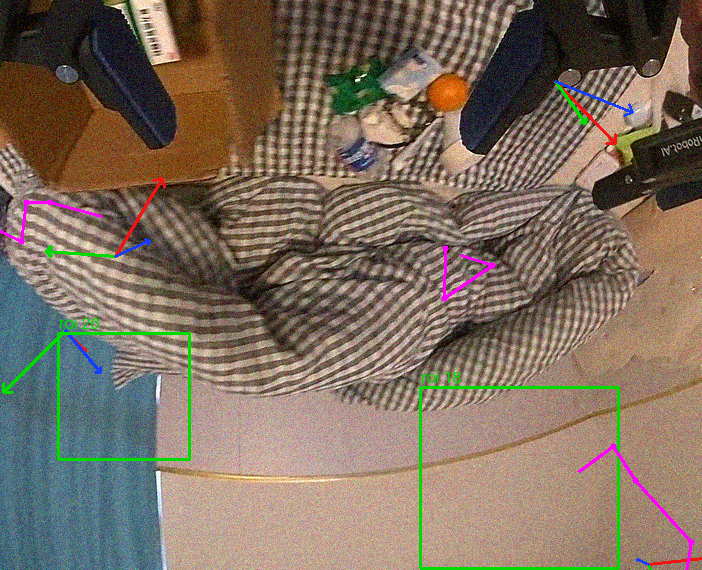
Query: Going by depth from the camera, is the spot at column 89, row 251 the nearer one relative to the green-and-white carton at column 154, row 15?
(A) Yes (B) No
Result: B
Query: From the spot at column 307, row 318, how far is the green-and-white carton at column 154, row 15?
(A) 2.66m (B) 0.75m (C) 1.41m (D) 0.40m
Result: D
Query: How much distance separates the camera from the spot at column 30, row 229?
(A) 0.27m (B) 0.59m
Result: A
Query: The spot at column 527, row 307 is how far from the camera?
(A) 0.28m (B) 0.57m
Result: B
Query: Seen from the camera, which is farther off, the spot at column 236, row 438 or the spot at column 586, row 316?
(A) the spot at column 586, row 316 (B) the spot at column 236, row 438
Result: B
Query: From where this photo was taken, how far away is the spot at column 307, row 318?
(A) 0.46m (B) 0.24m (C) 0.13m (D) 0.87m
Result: A
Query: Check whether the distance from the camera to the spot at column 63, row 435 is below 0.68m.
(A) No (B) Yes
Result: A
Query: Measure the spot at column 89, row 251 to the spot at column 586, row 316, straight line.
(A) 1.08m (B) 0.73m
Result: B
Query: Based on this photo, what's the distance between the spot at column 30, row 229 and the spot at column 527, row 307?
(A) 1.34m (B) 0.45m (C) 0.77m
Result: C
